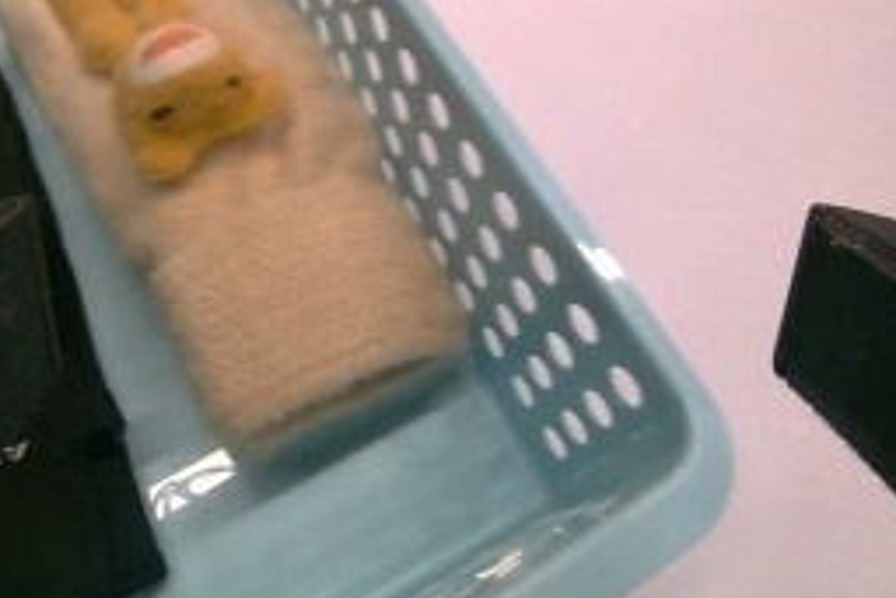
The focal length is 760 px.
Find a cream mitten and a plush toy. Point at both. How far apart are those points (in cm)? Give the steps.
Cream mitten: pixel (278, 250), depth: about 18.6 cm
Plush toy: pixel (190, 99), depth: about 18.8 cm
Difference in the image plane: about 4.3 cm
Depth difference = 18.8 - 18.6 = 0.2 cm
Distance = sqrt(difference in the image plane^2 + depth difference^2) = sqrt(4.3^2 + 0.2^2) = 4.3 cm
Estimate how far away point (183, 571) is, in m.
0.19
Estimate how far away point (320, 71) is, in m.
0.21
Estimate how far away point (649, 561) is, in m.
0.13
